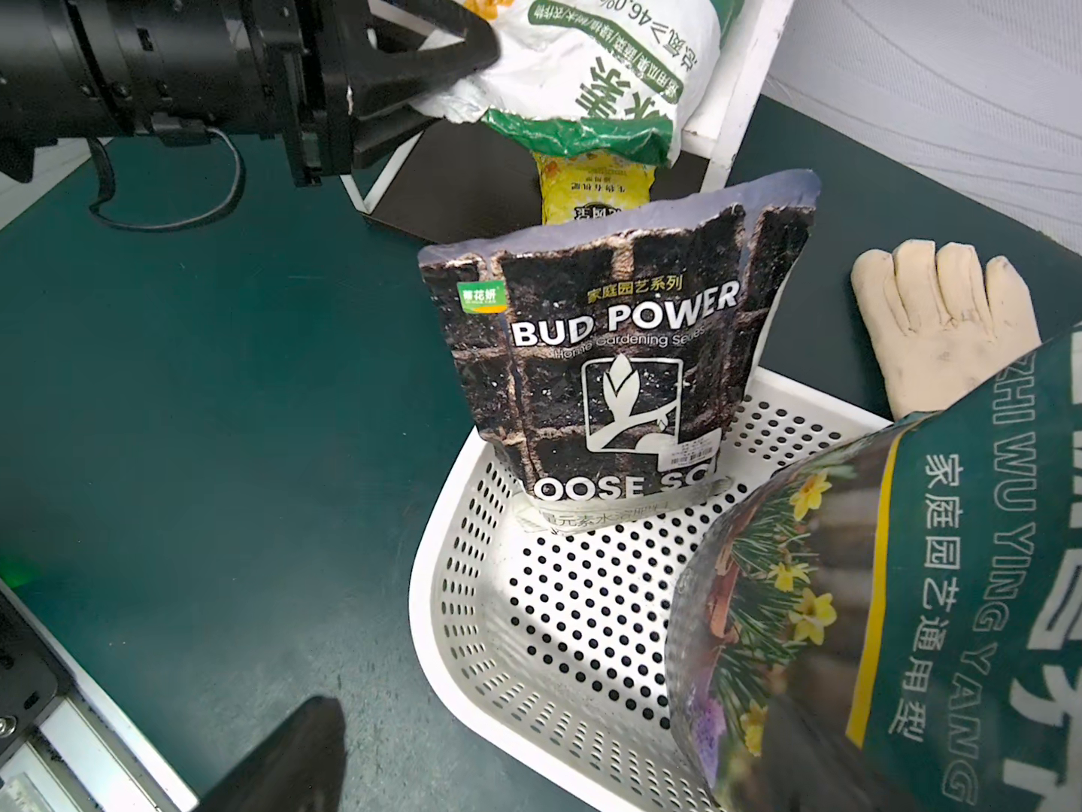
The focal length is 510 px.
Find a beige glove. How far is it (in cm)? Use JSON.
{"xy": [947, 317], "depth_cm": 42.2}
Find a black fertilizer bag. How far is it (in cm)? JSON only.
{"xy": [606, 321], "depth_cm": 23.4}
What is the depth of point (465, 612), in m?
0.331
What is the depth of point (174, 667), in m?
0.347
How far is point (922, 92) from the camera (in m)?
0.458
